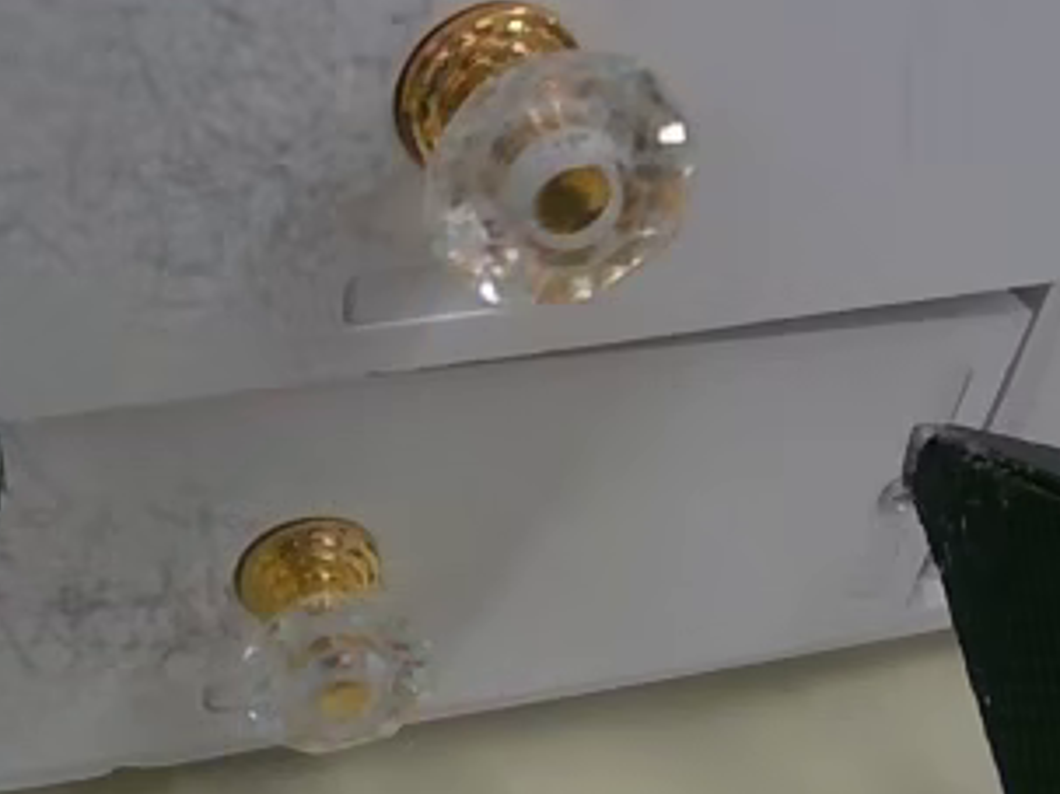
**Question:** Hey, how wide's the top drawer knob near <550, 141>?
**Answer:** Looks like 1.7 centimetres.

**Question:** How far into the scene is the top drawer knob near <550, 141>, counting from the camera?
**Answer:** About 8.6 centimetres from the camera.

